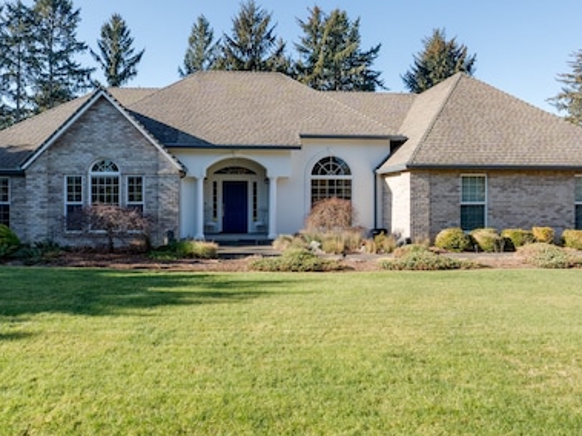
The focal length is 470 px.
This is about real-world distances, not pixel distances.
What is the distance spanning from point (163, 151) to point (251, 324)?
11307mm

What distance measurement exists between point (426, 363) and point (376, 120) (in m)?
19.1

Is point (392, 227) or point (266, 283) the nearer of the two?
point (266, 283)

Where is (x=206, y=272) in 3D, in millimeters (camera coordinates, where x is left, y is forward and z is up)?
(2179, 11980, -1382)

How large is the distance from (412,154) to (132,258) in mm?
10867

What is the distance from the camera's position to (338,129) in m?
20.7

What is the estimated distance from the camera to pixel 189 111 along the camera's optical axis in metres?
21.0

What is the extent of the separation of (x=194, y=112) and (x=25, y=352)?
1679 cm

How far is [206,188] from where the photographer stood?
2126 centimetres

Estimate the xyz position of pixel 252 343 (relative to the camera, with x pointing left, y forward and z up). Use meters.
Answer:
(0.51, 6.11, -1.60)

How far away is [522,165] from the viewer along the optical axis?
18.6 m

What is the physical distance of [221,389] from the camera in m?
4.66

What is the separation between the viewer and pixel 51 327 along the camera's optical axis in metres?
6.47

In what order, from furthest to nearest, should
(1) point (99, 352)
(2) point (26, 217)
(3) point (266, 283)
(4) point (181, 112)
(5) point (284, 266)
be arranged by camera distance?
(4) point (181, 112) > (2) point (26, 217) > (5) point (284, 266) > (3) point (266, 283) > (1) point (99, 352)

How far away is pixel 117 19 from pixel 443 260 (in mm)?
42797

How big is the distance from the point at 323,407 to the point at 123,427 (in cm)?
175

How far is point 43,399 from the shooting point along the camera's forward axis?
4.24 m

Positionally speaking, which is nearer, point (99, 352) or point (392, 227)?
point (99, 352)

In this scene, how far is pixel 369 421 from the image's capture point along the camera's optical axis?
4168 mm

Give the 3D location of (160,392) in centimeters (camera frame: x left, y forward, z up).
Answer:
(127, 454, -168)

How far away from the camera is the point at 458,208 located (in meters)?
18.8

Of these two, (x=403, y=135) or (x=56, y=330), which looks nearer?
(x=56, y=330)

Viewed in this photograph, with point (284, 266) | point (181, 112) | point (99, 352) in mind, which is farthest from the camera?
point (181, 112)
